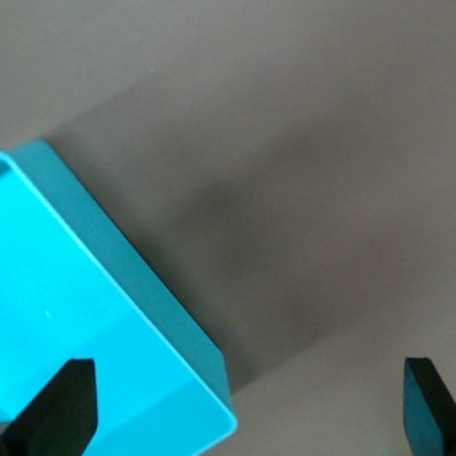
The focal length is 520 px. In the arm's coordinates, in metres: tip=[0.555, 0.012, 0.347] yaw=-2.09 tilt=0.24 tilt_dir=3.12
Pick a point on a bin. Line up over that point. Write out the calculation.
Bin: pixel (139, 300)
Going straight down, the gripper lands at: (228, 126)
Gap right in the image ≈ -0.086 m
Gap up in the image ≈ -0.130 m
Image right, in the arm's axes = (cos(yaw), sin(yaw)) = (cos(-2.09), sin(-2.09)) = (-0.496, -0.868)
Image up, in the arm's axes = (-sin(yaw), cos(yaw)) = (0.868, -0.496)
Move = gap right × image right + gap up × image up = -0.086 × (-0.496, -0.868) + (-0.130) × (0.868, -0.496) = (-0.070, 0.139) m
New position = tip + move = (0.555, 0.012) + (-0.070, 0.139) = (0.485, 0.151) m
Length of the move = √((-0.070)² + 0.139²) = 0.156 m
Lined up to begin with (within 0.02 m)? 0.156 ≥ 0.02, so no
